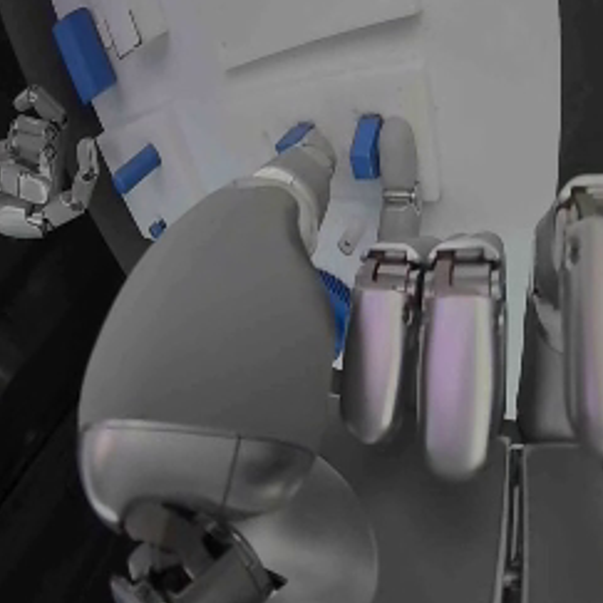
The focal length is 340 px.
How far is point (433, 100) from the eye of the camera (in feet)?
0.384

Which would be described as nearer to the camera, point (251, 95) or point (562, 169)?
point (562, 169)

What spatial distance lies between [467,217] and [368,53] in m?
0.075

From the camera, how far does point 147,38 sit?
0.162 metres

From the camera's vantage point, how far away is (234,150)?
193mm

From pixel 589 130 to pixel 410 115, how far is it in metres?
0.073

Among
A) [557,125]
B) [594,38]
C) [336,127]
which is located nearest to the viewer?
[594,38]

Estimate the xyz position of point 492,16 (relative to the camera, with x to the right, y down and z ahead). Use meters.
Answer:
(0.066, -0.076, 0.085)

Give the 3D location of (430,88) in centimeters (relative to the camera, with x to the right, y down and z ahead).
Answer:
(5.1, -6.6, 11.4)

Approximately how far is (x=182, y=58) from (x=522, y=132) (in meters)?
0.190

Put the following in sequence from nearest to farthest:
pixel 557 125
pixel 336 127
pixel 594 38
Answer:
pixel 594 38
pixel 557 125
pixel 336 127

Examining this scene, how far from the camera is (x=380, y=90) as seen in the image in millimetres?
120

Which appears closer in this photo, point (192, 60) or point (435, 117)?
point (435, 117)

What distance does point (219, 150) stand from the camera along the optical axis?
20.3 cm

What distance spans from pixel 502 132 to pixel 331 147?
7.7 centimetres

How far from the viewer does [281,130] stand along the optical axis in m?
0.162

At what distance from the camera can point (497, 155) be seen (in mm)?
116

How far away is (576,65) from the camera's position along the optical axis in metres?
0.080

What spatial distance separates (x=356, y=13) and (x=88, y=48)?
225 mm

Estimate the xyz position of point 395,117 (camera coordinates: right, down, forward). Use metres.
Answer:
(0.038, -0.059, 0.123)

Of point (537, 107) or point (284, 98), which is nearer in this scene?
point (537, 107)

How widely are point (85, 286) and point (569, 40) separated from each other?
2.652 feet

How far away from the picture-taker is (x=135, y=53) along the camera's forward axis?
0.200 metres
